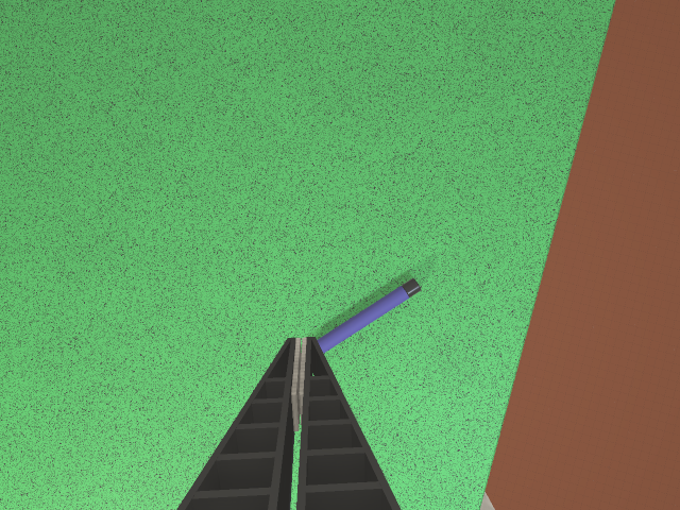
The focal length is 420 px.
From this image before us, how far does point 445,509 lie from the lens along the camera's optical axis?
42.3 cm

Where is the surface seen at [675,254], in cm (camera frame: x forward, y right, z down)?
(128.2, 101.8, -0.2)

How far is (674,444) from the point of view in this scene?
1262mm

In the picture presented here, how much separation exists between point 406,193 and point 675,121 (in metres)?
1.335

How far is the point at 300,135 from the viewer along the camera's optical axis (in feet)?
1.463

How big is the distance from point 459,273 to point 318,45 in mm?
283

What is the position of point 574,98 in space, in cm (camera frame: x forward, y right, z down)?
(43.1, 23.9, -16.0)

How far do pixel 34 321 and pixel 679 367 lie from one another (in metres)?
1.599

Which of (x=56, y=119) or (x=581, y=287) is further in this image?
(x=581, y=287)

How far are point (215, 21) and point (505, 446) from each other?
4.408 feet

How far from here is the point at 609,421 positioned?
127.5cm

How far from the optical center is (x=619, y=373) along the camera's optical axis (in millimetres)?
1278

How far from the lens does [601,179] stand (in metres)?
1.303

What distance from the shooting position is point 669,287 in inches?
50.37

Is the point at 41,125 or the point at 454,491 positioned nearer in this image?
the point at 454,491

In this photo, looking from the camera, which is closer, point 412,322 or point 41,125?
point 412,322

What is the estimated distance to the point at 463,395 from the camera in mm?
426

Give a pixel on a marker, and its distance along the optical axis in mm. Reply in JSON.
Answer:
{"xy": [369, 315], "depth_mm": 420}
